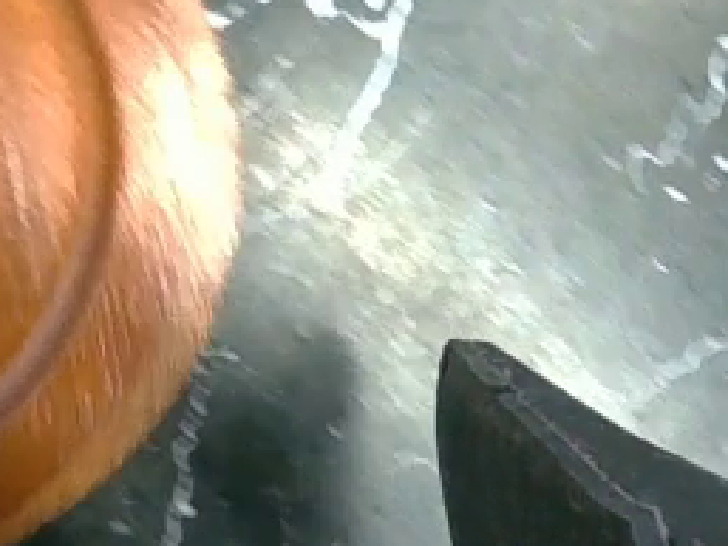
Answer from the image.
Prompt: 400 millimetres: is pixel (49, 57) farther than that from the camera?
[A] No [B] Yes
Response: A

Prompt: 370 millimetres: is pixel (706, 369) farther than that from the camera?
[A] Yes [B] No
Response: B

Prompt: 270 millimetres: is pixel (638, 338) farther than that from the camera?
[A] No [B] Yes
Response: A

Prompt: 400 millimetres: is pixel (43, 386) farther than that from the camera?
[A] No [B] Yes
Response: A

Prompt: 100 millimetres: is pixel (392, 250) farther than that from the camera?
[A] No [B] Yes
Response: B

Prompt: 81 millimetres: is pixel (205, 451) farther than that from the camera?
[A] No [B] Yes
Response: B

